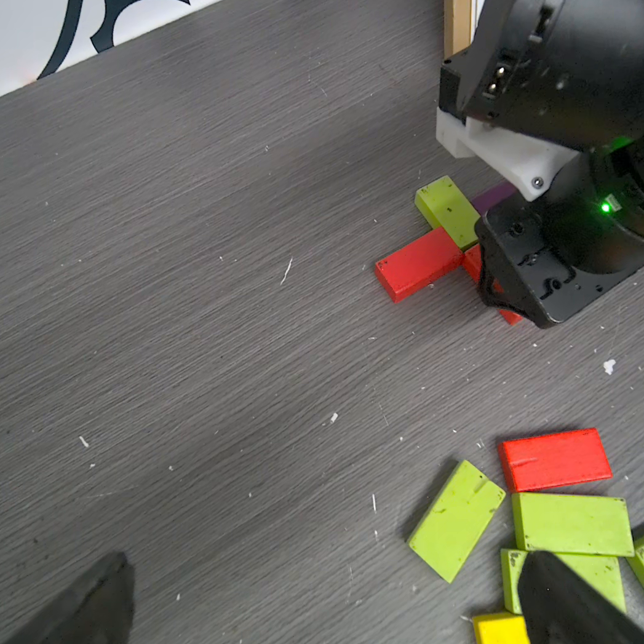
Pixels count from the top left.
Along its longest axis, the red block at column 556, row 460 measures 6.1 centimeters.
